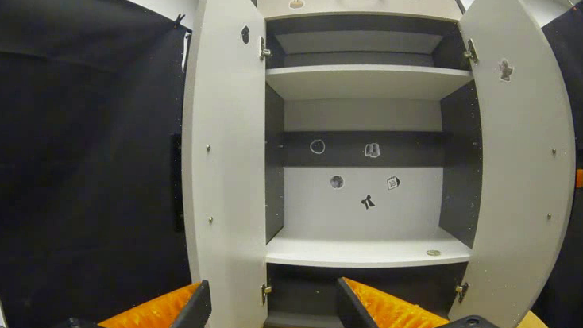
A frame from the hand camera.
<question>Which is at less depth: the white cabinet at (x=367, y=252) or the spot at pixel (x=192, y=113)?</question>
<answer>the spot at pixel (x=192, y=113)</answer>
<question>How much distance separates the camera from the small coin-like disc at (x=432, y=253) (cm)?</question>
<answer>46.1 cm</answer>
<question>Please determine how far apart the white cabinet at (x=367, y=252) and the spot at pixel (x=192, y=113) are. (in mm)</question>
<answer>475 mm</answer>
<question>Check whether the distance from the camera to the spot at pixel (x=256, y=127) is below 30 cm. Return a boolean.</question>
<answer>false</answer>
